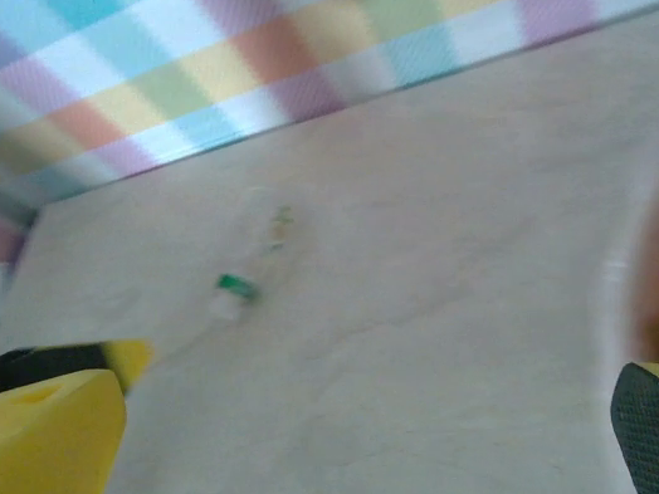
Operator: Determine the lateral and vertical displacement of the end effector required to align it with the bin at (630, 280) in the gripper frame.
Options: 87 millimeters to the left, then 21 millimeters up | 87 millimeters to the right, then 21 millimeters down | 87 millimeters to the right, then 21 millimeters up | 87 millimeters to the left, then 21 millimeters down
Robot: 87 millimeters to the right, then 21 millimeters down
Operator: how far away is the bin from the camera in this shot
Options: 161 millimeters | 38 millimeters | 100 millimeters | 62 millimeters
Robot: 161 millimeters
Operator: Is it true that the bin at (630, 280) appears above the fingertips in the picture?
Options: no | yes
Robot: yes
